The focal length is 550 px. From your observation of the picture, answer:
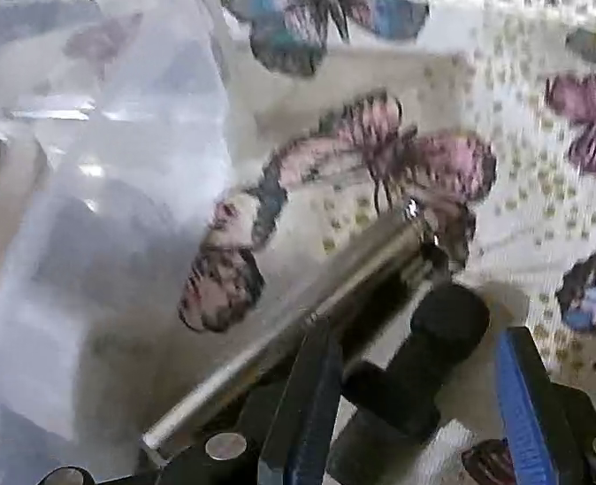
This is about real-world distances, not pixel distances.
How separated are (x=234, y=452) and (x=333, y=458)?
0.066 m

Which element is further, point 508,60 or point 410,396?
point 508,60

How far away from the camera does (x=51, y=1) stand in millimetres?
154

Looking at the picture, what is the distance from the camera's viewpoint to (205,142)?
0.626 feet

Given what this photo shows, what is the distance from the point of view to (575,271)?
146 mm

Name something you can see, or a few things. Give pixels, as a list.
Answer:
- slim metal cylinder (297, 323)

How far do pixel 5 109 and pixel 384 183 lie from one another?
0.614ft

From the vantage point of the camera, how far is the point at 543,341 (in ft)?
0.451

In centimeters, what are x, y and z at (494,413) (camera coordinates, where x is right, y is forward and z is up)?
(5.0, 13.2, -4.6)

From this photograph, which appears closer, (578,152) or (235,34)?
(578,152)

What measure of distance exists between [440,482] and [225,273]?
8.9 cm

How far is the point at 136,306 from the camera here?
0.169m

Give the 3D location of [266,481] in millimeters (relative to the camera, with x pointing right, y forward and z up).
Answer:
(-5, 69, -32)

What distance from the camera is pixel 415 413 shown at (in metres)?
0.126

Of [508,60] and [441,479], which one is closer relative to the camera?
[441,479]

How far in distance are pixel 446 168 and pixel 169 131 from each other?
0.100 meters

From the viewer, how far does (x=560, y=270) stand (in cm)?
14.7

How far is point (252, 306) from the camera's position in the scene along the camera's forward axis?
0.163 m
